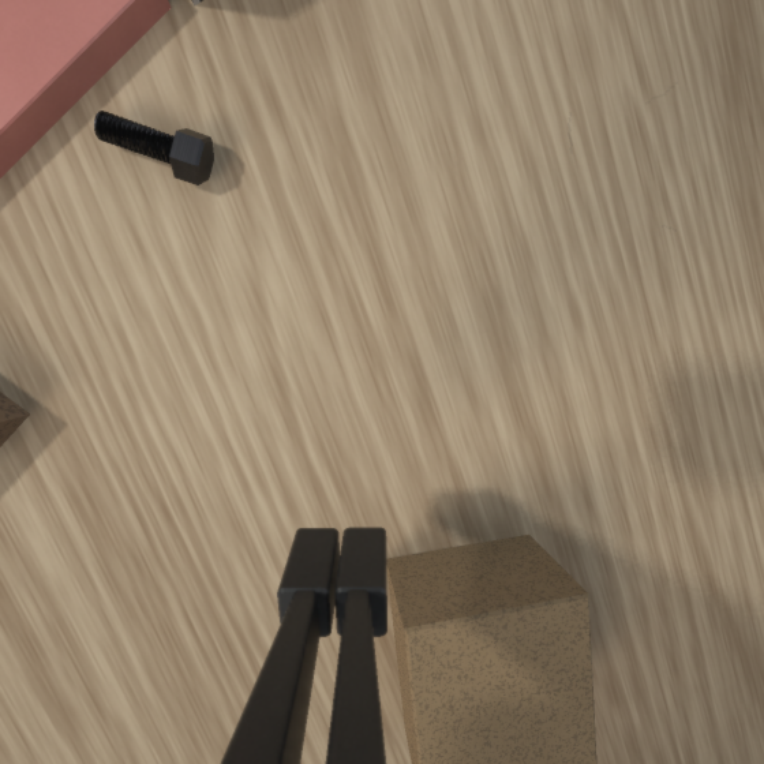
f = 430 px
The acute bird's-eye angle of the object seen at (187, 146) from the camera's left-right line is 17°.
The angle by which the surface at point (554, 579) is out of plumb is 0°.
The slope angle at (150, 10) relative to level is 90°.
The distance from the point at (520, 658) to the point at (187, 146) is 0.170 m.
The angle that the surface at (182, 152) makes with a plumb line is 89°.
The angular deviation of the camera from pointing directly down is 10°.
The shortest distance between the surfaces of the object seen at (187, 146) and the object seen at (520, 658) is 0.135 m.
